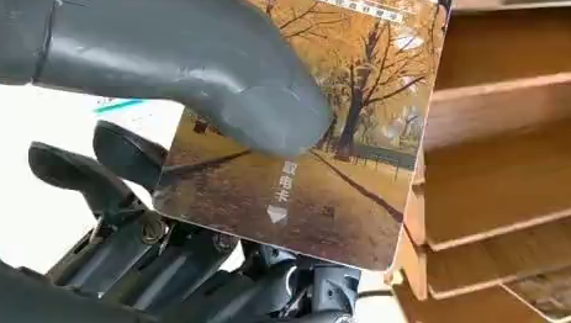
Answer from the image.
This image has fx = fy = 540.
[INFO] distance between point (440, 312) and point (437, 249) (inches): 2
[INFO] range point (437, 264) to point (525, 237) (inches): 2
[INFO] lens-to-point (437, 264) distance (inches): 9
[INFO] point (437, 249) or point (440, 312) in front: point (437, 249)
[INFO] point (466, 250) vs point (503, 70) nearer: point (503, 70)
